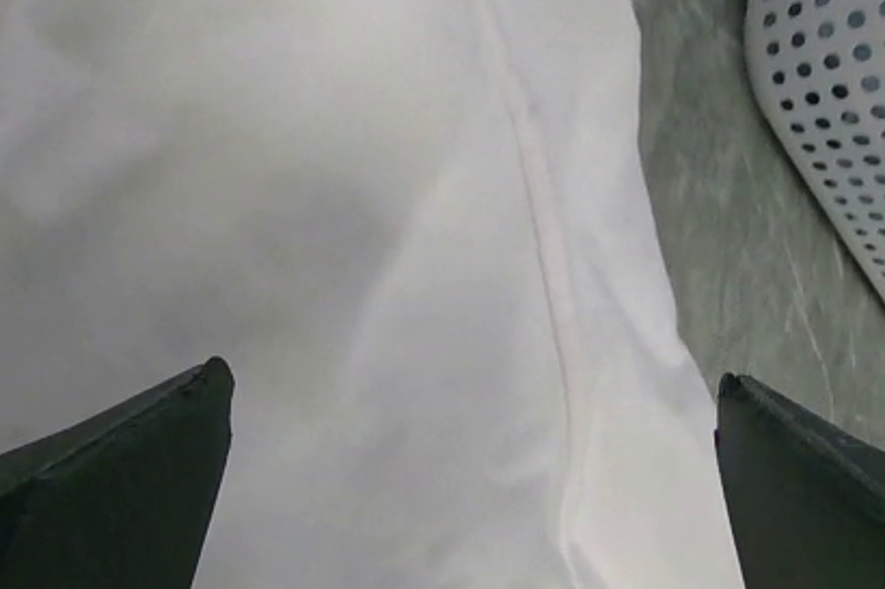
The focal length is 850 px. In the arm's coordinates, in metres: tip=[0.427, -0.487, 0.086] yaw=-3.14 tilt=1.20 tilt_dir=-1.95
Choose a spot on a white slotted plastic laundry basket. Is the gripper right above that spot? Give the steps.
White slotted plastic laundry basket: at (855, 55)
Spot straight below the gripper: (290, 395)
Gap right in the image ≈ 0.185 m
Gap up in the image ≈ 0.126 m
Image right, in the arm's axes = (cos(yaw), sin(yaw)) = (cos(-3.14), sin(-3.14)) = (-1.000, -0.002)
Image up, in the arm's axes = (-sin(yaw), cos(yaw)) = (0.002, -1.000)
Move = gap right × image right + gap up × image up = 0.185 × (-1.000, -0.002) + 0.126 × (0.002, -1.000) = (-0.185, -0.126) m
Target = tip + move = (0.427, -0.487) + (-0.185, -0.126) = (0.242, -0.613) m
Distance to move = √((-0.185)² + (-0.126)²) = 0.224 m
Lined up (within 0.02 m)? 0.224 ≥ 0.02, so no
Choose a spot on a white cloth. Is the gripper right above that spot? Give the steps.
White cloth: at (255, 78)
Spot straight below the gripper: (290, 395)
Gap right in the image ≈ -0.016 m
Gap up in the image ≈ 0.071 m
Image right, in the arm's axes = (cos(yaw), sin(yaw)) = (cos(-3.14), sin(-3.14)) = (-1.000, -0.002)
Image up, in the arm's axes = (-sin(yaw), cos(yaw)) = (0.002, -1.000)
Move = gap right × image right + gap up × image up = -0.016 × (-1.000, -0.002) + 0.071 × (0.002, -1.000) = (0.016, -0.071) m
Target = tip + move = (0.427, -0.487) + (0.016, -0.071) = (0.443, -0.558) m
Distance to move = √(0.016² + (-0.071)²) = 0.073 m
Lined up (within 0.02 m)? 0.073 ≥ 0.02, so no
